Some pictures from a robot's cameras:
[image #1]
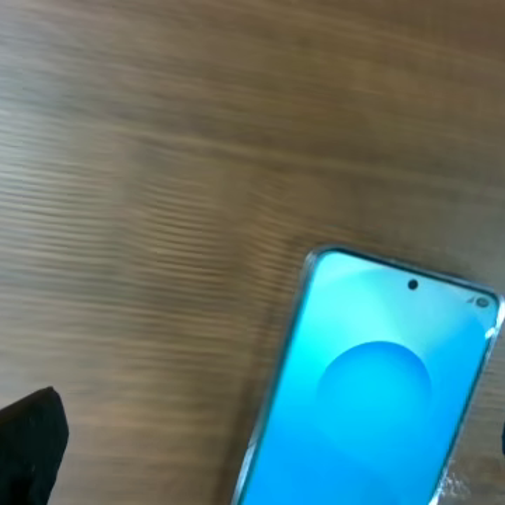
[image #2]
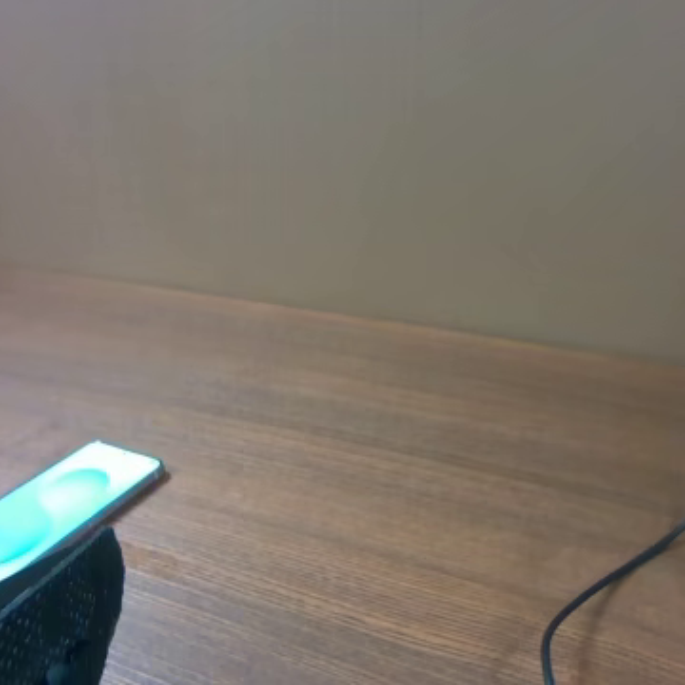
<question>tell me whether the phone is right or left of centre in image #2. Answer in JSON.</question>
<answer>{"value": "left"}</answer>
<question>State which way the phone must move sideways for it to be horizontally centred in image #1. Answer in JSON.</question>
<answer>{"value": "left"}</answer>
